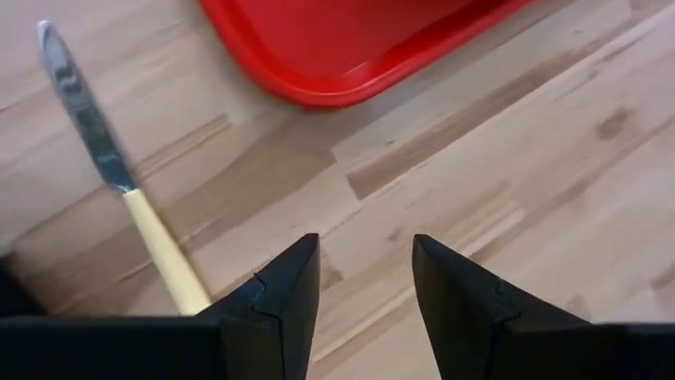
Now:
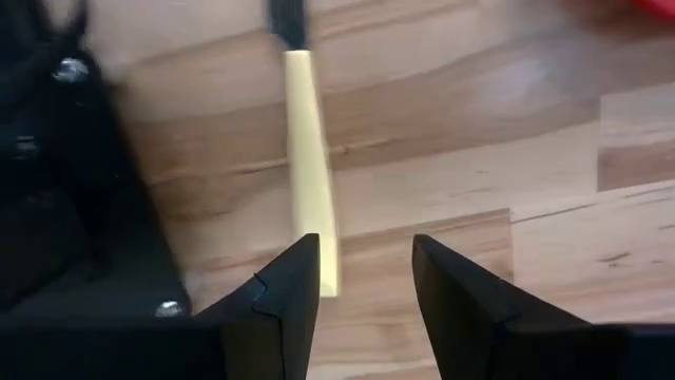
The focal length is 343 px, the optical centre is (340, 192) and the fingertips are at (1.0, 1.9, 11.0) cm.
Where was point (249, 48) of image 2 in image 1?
[98, 198]
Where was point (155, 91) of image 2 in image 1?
[37, 250]
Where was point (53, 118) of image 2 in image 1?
out of view
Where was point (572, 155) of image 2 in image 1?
[333, 185]
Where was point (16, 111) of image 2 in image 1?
out of view
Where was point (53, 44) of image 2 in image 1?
out of view
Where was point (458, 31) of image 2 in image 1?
[228, 143]
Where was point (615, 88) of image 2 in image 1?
[333, 142]
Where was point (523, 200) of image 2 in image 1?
[320, 222]
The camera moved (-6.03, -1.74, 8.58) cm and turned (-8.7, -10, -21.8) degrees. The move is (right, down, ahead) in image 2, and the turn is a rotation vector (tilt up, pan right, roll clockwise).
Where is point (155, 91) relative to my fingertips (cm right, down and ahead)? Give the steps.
Same point in image 1: (37, 250)
Lens distortion: small, but the shift is too small to rely on once the turn is undone
Estimated depth: about 15.0 cm
Right of the camera = (x - centre x) * depth / focal length = (155 - 340) * 15.0 / 343 = -8.1 cm
Down from the camera = (y - centre y) * depth / focal length = (91 - 192) * 15.0 / 343 = -4.4 cm
From the fingertips = (right, down, depth) - fingertips = (-8.1, -4.4, 15.0) - (1.0, 1.9, 11.0) = (-9.1, -6.3, 4.0) cm
Between the fingers? no
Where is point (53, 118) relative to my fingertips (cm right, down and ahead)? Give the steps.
Same point in image 1: out of view, so can't triangulate
Estimated depth: about 13.0 cm
Right of the camera = (x - centre x) * depth / focal length = (53 - 340) * 13.0 / 343 = -10.9 cm
Down from the camera = (y - centre y) * depth / focal length = (118 - 192) * 13.0 / 343 = -2.8 cm
From the fingertips = (right, down, depth) - fingertips = (-10.9, -2.8, 13.0) - (1.0, 1.9, 11.0) = (-11.9, -4.7, 2.0) cm
Between the fingers? no
